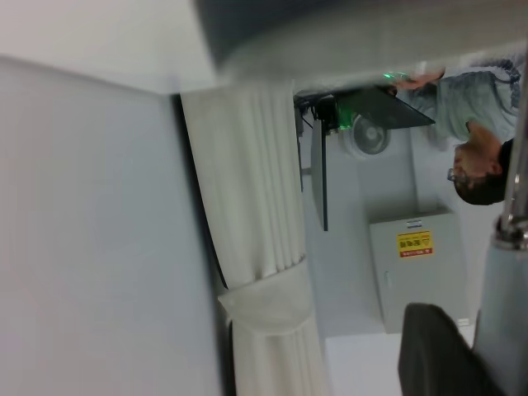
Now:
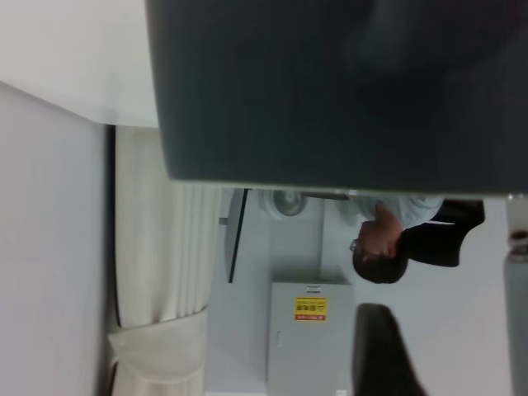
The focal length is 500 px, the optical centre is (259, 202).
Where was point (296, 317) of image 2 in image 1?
[401, 254]
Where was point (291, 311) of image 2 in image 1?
[395, 249]
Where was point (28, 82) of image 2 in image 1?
[83, 64]
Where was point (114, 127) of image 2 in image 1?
[179, 96]
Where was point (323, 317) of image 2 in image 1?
[430, 250]
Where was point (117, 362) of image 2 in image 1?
[231, 321]
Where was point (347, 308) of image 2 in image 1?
[454, 238]
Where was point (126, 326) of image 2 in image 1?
[232, 286]
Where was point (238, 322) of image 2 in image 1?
[343, 269]
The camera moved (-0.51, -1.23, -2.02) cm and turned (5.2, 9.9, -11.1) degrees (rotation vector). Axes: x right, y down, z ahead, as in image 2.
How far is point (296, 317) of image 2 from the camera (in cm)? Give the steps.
In image 1: (401, 254)
Lens distortion: small
Without the rotation = (401, 254) rotated by (-5.2, -9.9, 11.1) degrees = (296, 316)
Parallax in y = 316 - 317 = -1 px, too small to triangulate
Depth: about 346.1 cm
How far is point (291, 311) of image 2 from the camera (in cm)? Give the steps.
In image 1: (395, 249)
Lens distortion: small
Without the rotation = (395, 249) rotated by (-5.2, -9.9, 11.1) degrees = (292, 310)
Parallax in x = 292 - 291 = 1 px, too small to triangulate
Depth: about 346.0 cm
